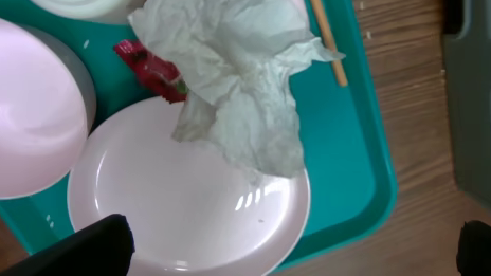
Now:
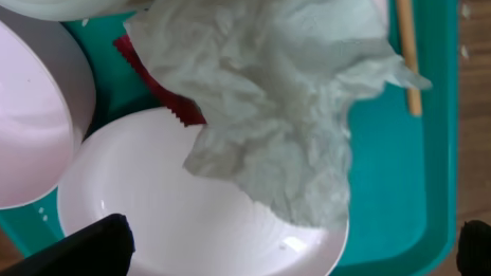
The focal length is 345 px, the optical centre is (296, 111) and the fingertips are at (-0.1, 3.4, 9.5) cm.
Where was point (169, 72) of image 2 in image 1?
[159, 45]
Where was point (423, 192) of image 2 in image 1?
[365, 153]
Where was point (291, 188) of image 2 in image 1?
[255, 140]
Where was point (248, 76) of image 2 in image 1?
[211, 46]
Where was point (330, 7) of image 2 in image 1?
[263, 8]
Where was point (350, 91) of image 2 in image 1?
[288, 66]
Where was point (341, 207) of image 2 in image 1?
[297, 161]
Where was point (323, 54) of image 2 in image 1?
[264, 42]
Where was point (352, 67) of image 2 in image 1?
[286, 49]
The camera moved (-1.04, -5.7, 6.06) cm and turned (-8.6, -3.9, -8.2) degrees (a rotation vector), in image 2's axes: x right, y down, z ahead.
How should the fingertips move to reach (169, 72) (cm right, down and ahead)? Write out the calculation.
In image 1: (159, 45)
Lens distortion: small
Corrected for the turn = (159, 45) rotated by (8.6, 3.9, 8.2) degrees = (195, -26)
Shift in y = -26 − 72 = -98 px
Pixels from centre = -26 − 111 = -137 px
Depth = (focal length × move down − pixels from centre × move ahead) ÷ shift = (345 × (-5.7) − (-137) × 6.06) ÷ (-98) = (-1966.5 − (-830.22)) ÷ (-98) = -1136.28 ÷ (-98) = 11.6 cm
Right of the camera = (x − centre x) × depth ÷ focal length = (169 − 296) × 11.6 ÷ 345 = -4.3 cm
Down from the camera = (y − centre y) × depth ÷ focal length = (72 − 111) × 11.6 ÷ 345 = -1.3 cm
Offset = (right, down, depth) − fingertips = (-4.3, -1.3, 11.6) − (-0.1, 3.4, 9.5) = (-4.2, -4.7, 2.1) cm
Between the fingers? no
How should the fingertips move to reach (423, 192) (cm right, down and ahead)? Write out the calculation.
In image 1: (365, 153)
Lens distortion: small
Corrected for the turn = (365, 153) rotated by (8.6, 3.9, 8.2) degrees = (386, 113)
Shift in y = 113 − 192 = -79 px
Pixels from centre = 113 − 111 = 2 px
Depth = (focal length × move down − pixels from centre × move ahead) ÷ shift = (345 × (-5.7) − 2 × 6.06) ÷ (-79) = (-1966.5 − 12.12) ÷ (-79) = -1978.62 ÷ (-79) = 25.0 cm
Right of the camera = (x − centre x) × depth ÷ focal length = (423 − 296) × 25.0 ÷ 345 = 9.2 cm
Down from the camera = (y − centre y) × depth ÷ focal length = (192 − 111) × 25.0 ÷ 345 = 5.9 cm
Offset = (right, down, depth) − fingertips = (9.2, 5.9, 25.0) − (-0.1, 3.4, 9.5) = (9.3, 2.5, 15.5) cm
Between the fingers? no
